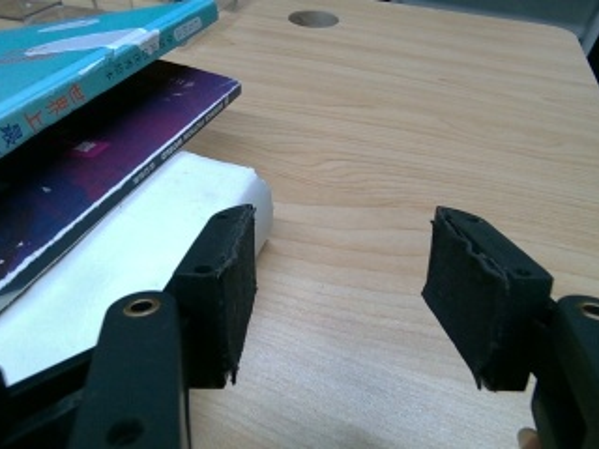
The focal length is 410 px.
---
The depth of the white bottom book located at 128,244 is 0.13 m.
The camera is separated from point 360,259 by 0.18 m.
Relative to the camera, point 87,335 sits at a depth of 0.11 m.
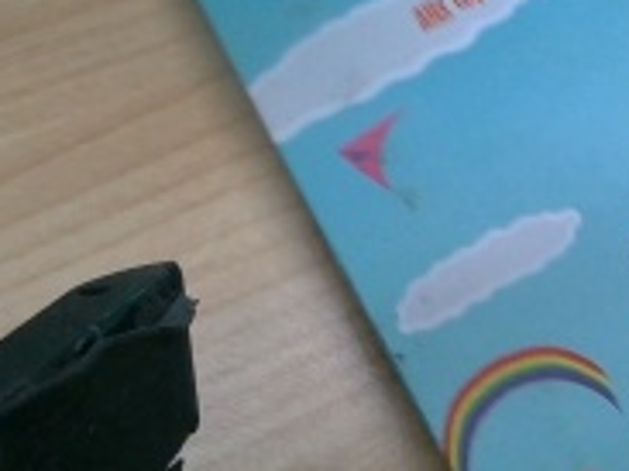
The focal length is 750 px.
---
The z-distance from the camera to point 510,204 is 0.12 m.
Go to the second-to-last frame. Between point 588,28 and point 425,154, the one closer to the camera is point 425,154.
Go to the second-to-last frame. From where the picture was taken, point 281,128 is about 0.25 m away.
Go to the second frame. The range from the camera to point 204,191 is 0.15 m.
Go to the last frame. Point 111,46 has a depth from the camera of 0.17 m.
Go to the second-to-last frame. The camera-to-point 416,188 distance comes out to 0.22 m.
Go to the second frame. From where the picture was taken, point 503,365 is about 0.11 m away.
